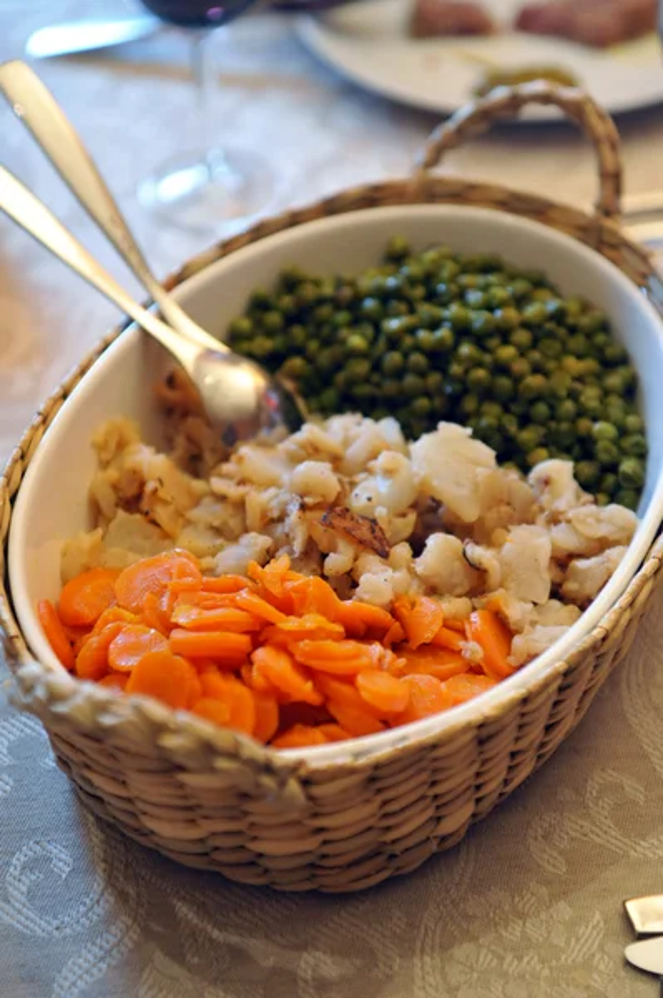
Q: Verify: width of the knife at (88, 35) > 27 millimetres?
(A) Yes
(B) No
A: B
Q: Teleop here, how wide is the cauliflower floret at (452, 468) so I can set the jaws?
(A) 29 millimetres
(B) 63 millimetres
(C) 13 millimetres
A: A
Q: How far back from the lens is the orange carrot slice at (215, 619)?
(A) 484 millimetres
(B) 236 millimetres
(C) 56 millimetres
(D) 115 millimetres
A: A
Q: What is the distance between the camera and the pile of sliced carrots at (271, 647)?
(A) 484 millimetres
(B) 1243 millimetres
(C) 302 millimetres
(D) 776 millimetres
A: A
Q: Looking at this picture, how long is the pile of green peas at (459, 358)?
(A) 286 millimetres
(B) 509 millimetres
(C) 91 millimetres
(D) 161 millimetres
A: D
